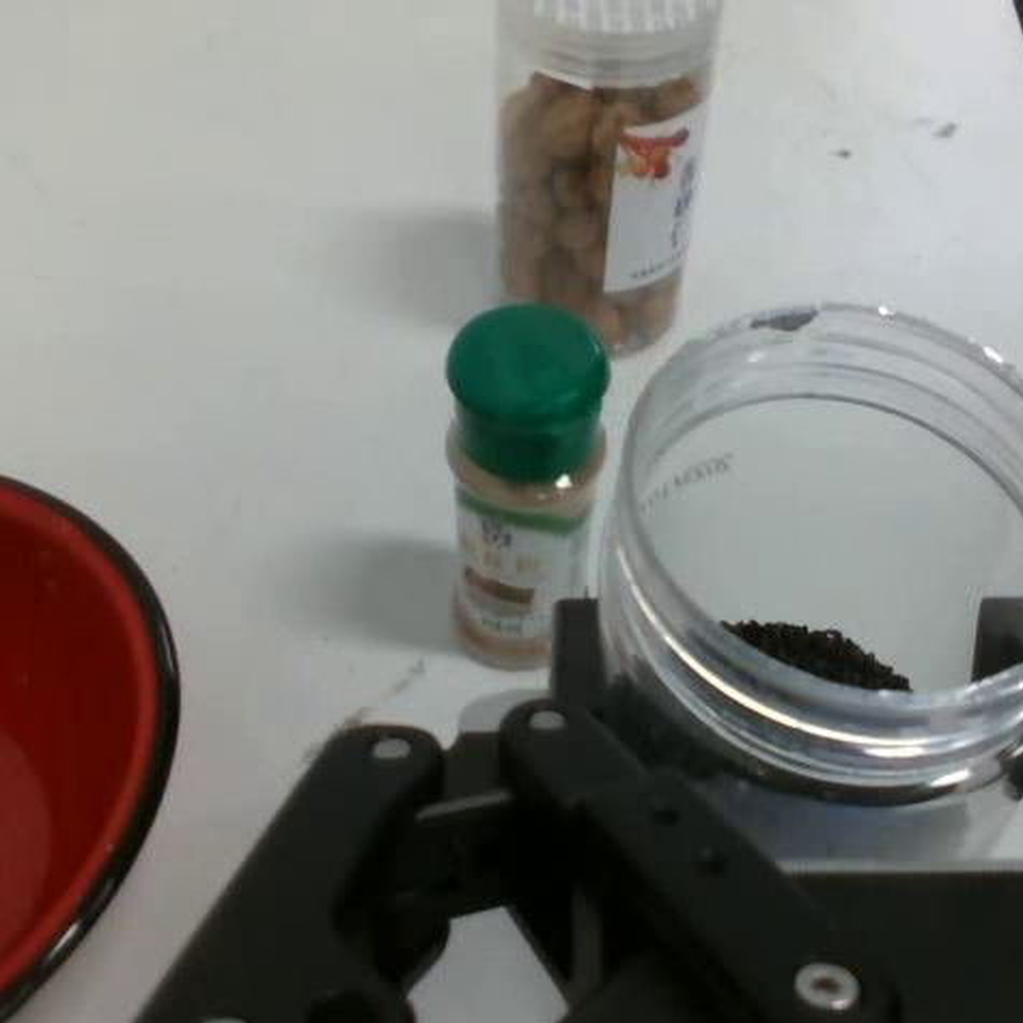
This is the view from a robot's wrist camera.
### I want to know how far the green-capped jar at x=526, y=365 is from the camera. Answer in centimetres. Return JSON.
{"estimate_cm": 28}

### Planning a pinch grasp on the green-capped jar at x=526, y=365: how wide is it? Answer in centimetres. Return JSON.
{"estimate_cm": 3}

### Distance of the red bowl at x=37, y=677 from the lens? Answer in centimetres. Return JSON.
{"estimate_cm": 32}

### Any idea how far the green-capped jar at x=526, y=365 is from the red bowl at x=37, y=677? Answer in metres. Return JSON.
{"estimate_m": 0.15}

